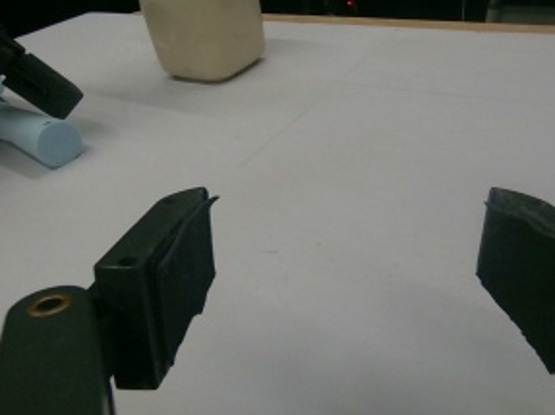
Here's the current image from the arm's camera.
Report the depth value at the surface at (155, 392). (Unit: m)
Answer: 0.149 metres
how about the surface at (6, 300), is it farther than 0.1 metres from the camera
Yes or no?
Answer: yes
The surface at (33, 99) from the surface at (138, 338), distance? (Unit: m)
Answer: 0.267 metres
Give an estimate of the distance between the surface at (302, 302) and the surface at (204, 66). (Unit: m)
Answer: 0.255 metres
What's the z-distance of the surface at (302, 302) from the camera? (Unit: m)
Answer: 0.169 metres
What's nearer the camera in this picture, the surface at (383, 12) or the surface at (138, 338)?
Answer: the surface at (138, 338)
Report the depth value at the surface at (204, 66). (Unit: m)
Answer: 0.357 metres
